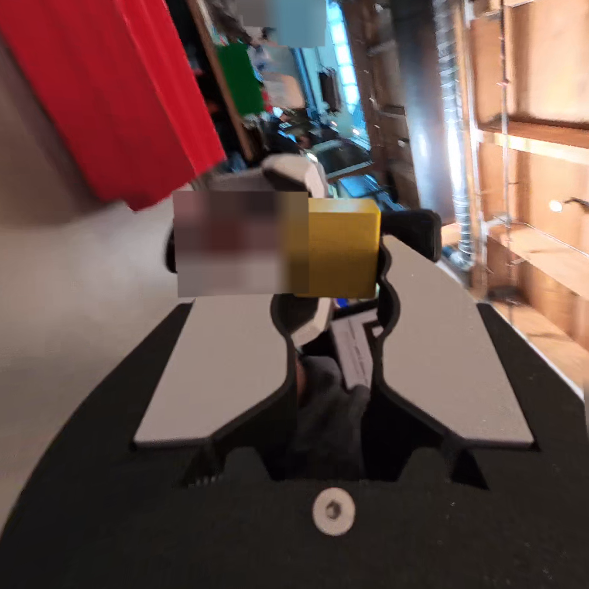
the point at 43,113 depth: 0.331 m
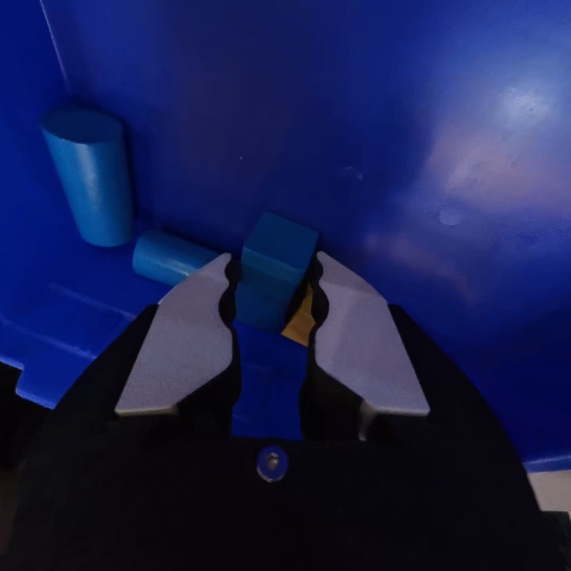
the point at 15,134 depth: 0.103 m
